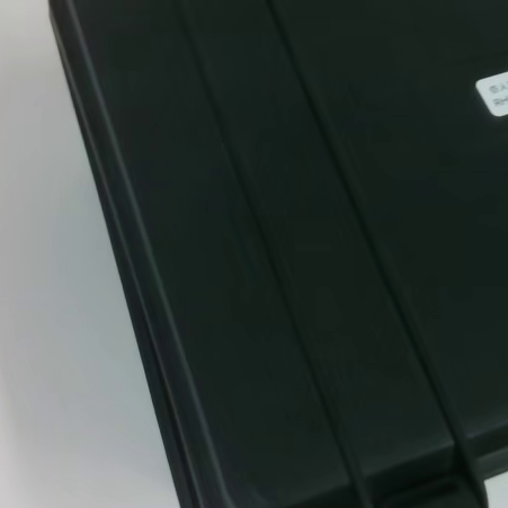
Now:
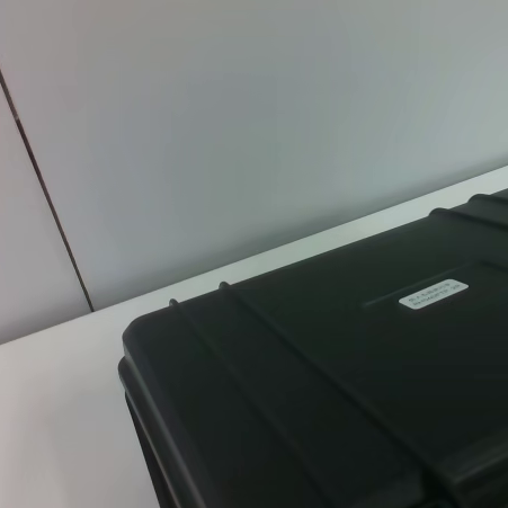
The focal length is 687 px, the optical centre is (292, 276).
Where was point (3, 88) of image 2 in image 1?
out of view
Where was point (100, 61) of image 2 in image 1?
out of view
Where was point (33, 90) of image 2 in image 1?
out of view
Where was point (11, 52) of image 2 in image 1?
out of view
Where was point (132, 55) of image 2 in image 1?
out of view
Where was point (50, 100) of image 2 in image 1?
out of view
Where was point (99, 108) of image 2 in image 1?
out of view
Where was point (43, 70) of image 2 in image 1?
out of view
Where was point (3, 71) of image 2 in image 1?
out of view
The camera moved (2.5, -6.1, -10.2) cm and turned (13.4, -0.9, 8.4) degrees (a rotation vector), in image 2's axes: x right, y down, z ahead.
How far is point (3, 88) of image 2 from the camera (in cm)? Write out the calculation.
Match in image 1: out of view, so can't triangulate
Depth by eye ≈ 26.3 cm
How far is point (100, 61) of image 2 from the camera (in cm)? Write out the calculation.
Match in image 1: out of view, so can't triangulate
Depth by eye ≈ 27.3 cm
